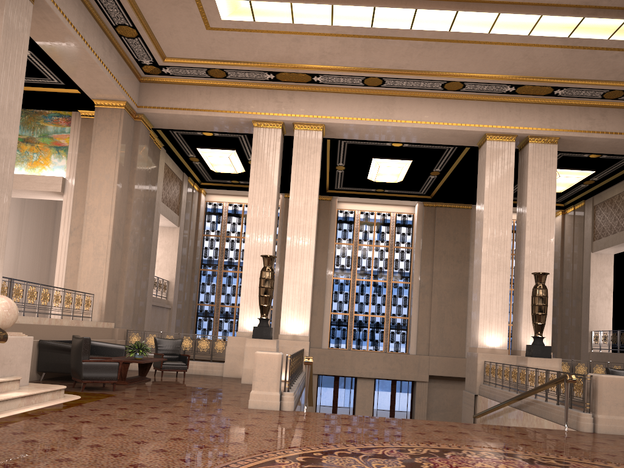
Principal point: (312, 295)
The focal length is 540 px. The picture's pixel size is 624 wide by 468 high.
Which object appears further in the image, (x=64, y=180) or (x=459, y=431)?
(x=64, y=180)

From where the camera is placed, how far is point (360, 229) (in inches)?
810

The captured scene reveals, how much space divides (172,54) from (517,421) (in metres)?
10.8

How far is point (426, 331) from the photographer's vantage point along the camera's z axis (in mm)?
19597

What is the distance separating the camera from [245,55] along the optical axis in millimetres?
12136

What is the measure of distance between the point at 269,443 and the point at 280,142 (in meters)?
9.66

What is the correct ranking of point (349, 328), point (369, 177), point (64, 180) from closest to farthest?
point (64, 180)
point (369, 177)
point (349, 328)

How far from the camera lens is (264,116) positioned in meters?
13.2

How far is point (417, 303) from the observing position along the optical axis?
776 inches

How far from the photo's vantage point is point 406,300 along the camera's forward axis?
2031 cm

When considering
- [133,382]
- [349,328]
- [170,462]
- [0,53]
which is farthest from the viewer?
[349,328]

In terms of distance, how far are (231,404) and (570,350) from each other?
1485cm

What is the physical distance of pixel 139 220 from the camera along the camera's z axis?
1380 cm

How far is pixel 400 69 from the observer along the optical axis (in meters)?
12.3

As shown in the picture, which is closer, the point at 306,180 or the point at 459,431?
the point at 459,431

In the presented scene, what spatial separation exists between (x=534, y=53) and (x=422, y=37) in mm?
2444

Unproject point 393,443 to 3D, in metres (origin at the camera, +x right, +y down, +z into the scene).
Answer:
(0.87, 1.58, 5.73)

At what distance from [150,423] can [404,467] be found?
2870 millimetres

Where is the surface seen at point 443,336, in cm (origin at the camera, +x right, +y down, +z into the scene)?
(478, 147, 1953)

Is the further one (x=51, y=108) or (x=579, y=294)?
(x=579, y=294)

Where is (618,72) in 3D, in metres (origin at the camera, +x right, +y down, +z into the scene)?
(6.75, -4.90, 11.82)

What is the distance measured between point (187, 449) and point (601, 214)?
16847 millimetres

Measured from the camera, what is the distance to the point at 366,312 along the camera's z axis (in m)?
20.3
